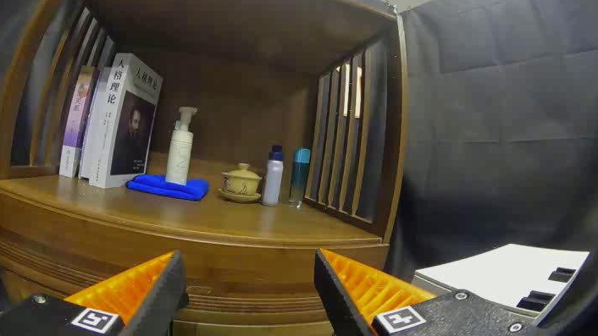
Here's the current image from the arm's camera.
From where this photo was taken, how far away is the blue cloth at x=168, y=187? 45 centimeters
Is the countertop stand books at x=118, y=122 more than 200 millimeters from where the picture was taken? yes
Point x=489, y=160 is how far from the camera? 92 centimeters
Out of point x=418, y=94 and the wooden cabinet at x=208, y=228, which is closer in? the wooden cabinet at x=208, y=228
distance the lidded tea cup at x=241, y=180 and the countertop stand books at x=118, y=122 26 centimeters
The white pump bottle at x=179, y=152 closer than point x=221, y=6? no
